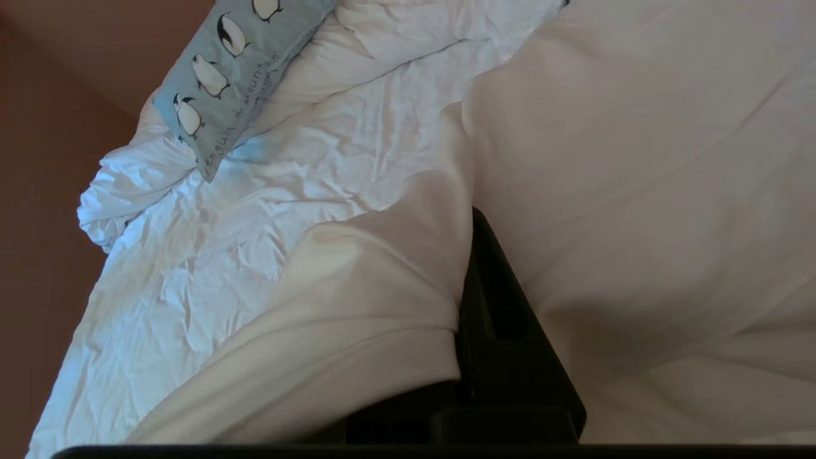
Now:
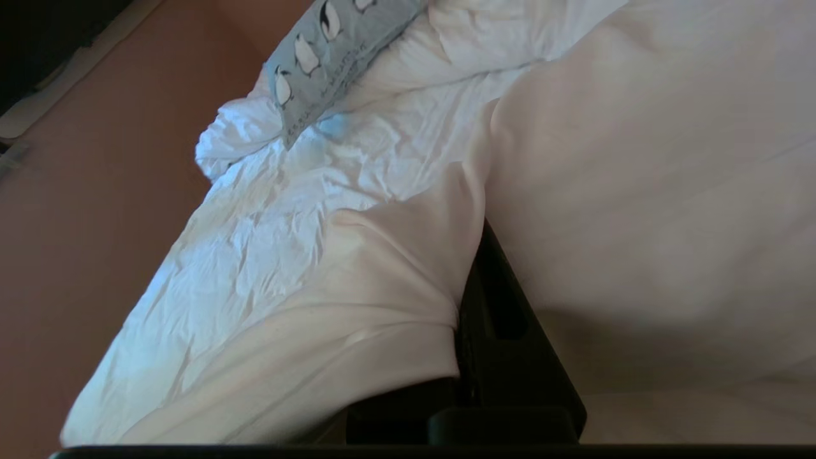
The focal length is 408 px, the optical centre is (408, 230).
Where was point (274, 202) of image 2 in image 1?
[206, 242]
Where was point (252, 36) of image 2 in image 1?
[107, 88]
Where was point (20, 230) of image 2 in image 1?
out of view
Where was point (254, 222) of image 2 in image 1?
[188, 269]
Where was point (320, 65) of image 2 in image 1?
[229, 84]
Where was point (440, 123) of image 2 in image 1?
[378, 116]
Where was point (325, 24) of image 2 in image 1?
[226, 40]
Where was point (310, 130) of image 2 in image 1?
[225, 159]
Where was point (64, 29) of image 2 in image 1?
out of view
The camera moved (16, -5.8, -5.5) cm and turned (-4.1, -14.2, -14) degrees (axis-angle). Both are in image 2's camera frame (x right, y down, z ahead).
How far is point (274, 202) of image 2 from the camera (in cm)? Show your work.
Match in image 1: (206, 242)
Lens distortion: small
With the camera's turn undone = (206, 242) rotated by (4.1, 14.2, 14) degrees = (325, 179)
Disparity in x = 325 − 274 = 51 px
Pixels from centre = 325 − 408 = -83 px
Depth = (focal length × move right − pixels from centre × move ahead) / disparity = (408 × 16 − (-83) × (-5.5)) / 51 = (6528 − 456.5) / 51 = 6071.5 / 51 = 119.0 cm
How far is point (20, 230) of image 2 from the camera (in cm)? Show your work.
Match in image 1: out of view, so can't triangulate
Depth ≈ 173.3 cm
